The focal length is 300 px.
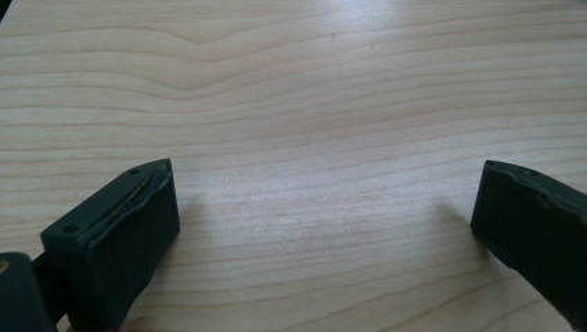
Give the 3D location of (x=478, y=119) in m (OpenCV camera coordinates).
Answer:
(0.074, -0.019, 0.120)

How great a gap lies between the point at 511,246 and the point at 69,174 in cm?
14.5

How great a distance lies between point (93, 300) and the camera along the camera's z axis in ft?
0.19

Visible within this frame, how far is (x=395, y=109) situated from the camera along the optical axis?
122 mm

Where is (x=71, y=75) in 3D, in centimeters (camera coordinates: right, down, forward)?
(-9.7, -4.0, 13.0)

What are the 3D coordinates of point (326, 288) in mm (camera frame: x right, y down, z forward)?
(10, 39, 97)

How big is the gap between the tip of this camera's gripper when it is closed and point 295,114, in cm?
2.6

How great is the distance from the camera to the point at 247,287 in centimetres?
9.7

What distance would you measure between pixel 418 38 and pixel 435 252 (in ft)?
0.31

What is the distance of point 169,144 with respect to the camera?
116mm

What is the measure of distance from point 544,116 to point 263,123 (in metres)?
0.11

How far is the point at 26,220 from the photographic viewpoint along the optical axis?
10.6 centimetres

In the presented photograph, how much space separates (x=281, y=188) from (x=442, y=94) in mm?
78

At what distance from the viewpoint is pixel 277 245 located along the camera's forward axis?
10.2cm

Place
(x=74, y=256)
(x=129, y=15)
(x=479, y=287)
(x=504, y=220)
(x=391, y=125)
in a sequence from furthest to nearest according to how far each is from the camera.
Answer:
1. (x=129, y=15)
2. (x=391, y=125)
3. (x=479, y=287)
4. (x=504, y=220)
5. (x=74, y=256)

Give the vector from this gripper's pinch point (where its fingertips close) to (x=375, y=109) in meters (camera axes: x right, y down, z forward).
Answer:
(0.023, -0.025, 0.010)

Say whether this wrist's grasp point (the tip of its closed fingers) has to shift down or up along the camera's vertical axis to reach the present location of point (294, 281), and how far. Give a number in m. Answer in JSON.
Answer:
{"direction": "down", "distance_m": 0.036}

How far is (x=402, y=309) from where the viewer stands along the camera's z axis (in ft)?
0.31

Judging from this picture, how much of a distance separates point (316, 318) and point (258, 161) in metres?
0.06

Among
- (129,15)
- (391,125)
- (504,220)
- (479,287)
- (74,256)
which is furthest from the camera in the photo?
(129,15)

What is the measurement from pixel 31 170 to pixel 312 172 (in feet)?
0.35

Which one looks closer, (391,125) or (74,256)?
(74,256)

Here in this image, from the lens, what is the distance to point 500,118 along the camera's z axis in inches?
4.75

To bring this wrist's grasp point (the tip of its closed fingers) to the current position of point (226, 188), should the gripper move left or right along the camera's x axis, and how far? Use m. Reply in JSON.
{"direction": "left", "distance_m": 0.034}

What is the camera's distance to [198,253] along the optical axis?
0.10 metres

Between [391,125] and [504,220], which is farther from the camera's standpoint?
[391,125]
